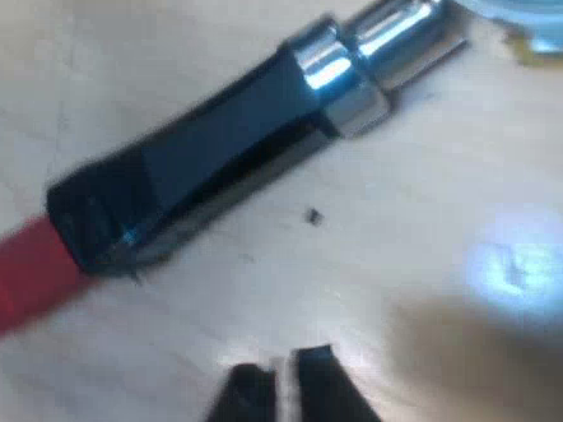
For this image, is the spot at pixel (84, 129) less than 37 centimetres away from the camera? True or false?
true

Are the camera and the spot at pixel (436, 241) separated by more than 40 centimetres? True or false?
false

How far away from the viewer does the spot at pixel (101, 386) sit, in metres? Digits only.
0.22

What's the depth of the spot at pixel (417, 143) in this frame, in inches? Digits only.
7

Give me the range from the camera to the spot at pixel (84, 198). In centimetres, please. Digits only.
19

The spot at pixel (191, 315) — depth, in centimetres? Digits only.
21

